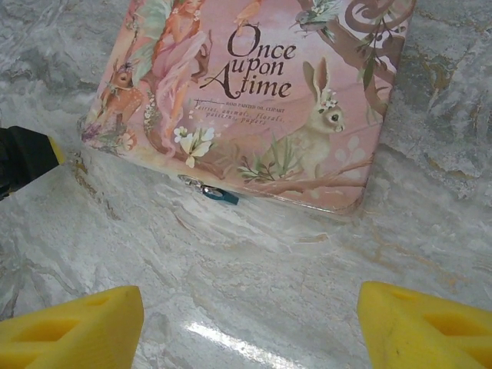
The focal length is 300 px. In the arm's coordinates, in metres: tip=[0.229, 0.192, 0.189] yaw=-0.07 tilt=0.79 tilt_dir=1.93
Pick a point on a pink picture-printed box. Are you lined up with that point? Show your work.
Pink picture-printed box: at (255, 98)
Spot straight below the gripper: (330, 276)
Gap right in the picture: about -0.029 m
Gap up in the picture: about 0.124 m
Picture right, in the arm's axes = (cos(yaw), sin(yaw)) = (cos(-0.07), sin(-0.07)) = (0.998, -0.070)
Picture up, in the arm's axes = (-sin(yaw), cos(yaw)) = (0.070, 0.998)
Move = gap right * picture right + gap up * picture up = -0.029 * (0.998, -0.070) + 0.124 * (0.070, 0.998) = (-0.020, 0.126) m
Target = tip + move = (0.229, 0.192) + (-0.020, 0.126) = (0.209, 0.318) m
Length of the move = sqrt((-0.020)^2 + 0.126^2) = 0.128 m
Lined up (within 0.02 m)? 0.128 >= 0.02, so no
